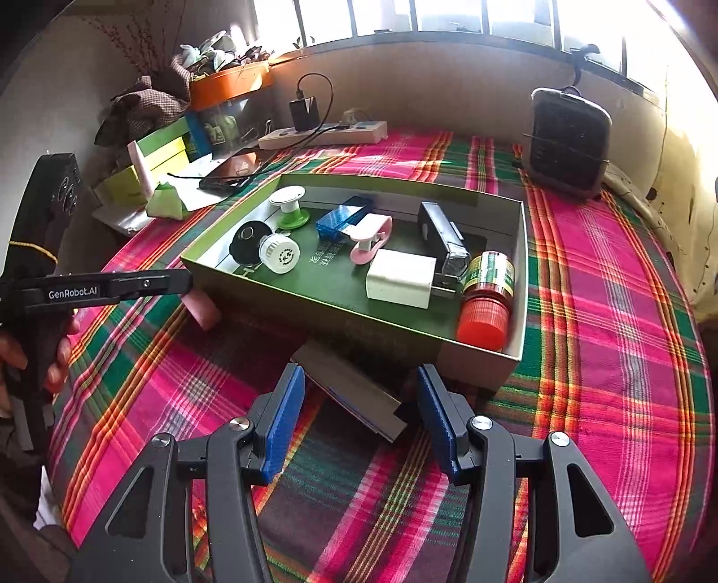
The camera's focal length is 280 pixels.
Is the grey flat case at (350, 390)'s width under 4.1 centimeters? yes
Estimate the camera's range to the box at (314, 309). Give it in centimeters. 14.6 centimeters
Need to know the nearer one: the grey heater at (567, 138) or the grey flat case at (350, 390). the grey flat case
